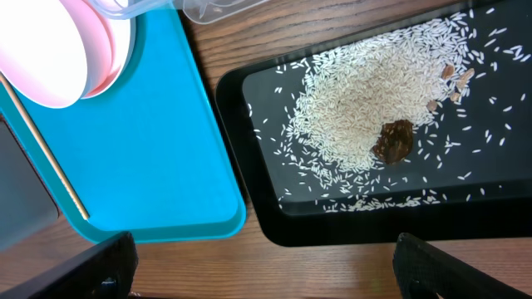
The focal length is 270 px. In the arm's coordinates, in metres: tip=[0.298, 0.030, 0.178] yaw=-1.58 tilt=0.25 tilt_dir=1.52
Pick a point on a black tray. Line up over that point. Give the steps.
Black tray: pixel (492, 217)
Where the gripper would land: (312, 110)
Gap right in the picture ≈ 0.167 m
Gap up in the picture ≈ -0.081 m
Picture right, in the arm's axes = (cos(yaw), sin(yaw)) = (cos(-1.58), sin(-1.58)) = (-0.009, -1.000)
Picture up, in the arm's axes = (-sin(yaw), cos(yaw)) = (1.000, -0.009)
Move = gap right * picture right + gap up * picture up = 0.167 * (-0.009, -1.000) + (-0.081) * (1.000, -0.009) = (-0.083, -0.166) m
Target = tip + move = (0.298, 0.030) + (-0.083, -0.166) = (0.215, -0.136) m
Length of the move = sqrt((-0.083)^2 + (-0.166)^2) = 0.186 m
Lined up before the move (within 0.02 m)? 0.186 >= 0.02, so no
